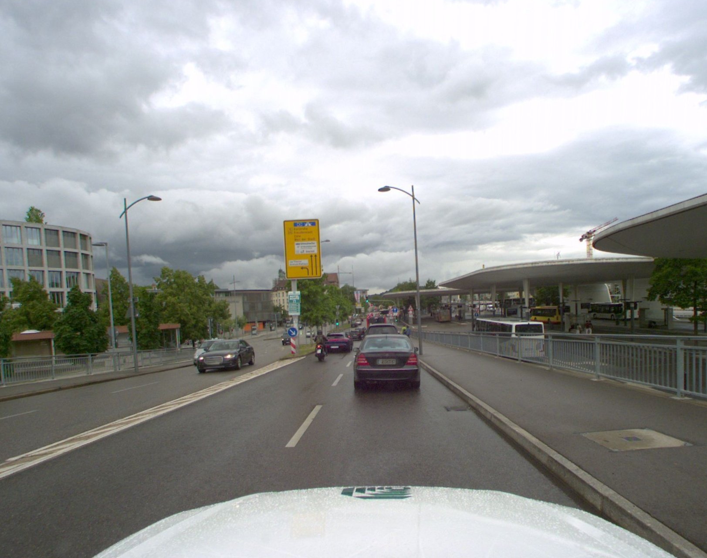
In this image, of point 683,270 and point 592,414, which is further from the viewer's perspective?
point 683,270

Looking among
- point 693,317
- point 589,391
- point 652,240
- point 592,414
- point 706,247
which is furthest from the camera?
point 693,317

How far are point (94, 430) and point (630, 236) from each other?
64.1ft

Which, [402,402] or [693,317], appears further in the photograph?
[693,317]

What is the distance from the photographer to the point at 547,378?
9.50 metres

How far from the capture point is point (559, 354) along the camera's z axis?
428 inches

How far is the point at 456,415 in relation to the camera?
23.4 ft

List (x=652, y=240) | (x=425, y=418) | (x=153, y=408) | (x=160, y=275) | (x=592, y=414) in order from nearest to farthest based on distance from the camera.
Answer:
(x=592, y=414), (x=425, y=418), (x=153, y=408), (x=652, y=240), (x=160, y=275)

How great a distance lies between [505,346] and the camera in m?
15.4

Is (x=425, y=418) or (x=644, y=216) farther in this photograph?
(x=644, y=216)

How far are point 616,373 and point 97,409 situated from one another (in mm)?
11060

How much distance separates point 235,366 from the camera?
1995 cm

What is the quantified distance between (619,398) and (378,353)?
4.95m

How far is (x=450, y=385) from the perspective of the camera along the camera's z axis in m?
10.1

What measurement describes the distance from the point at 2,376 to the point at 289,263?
1534 centimetres

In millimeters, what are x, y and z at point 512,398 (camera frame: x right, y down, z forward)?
(2909, 2157, 7408)

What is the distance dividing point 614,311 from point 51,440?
266ft

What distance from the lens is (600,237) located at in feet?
62.6

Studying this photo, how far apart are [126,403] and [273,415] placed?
504 cm

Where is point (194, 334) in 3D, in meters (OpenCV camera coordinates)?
(-20.31, 7.19, 54.67)

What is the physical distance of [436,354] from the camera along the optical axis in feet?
64.9

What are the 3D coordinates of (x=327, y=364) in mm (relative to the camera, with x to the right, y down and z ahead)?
(-1155, 3815, 18739)

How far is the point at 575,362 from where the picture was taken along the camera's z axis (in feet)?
32.7
